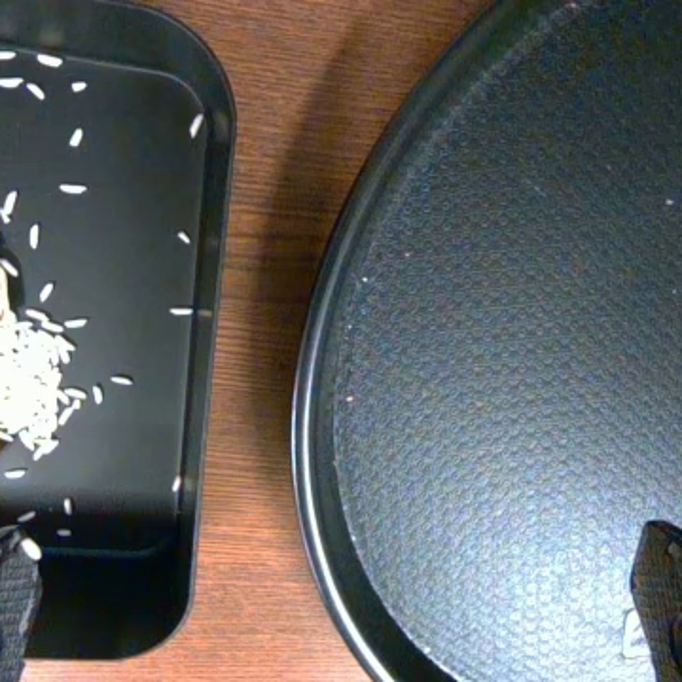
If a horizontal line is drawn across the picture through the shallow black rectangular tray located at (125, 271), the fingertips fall below it.
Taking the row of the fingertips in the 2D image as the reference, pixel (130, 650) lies below it.
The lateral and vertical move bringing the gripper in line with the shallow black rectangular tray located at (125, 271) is 2.7 inches left and 0.2 inches up.
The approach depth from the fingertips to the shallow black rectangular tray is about 4.6 inches.
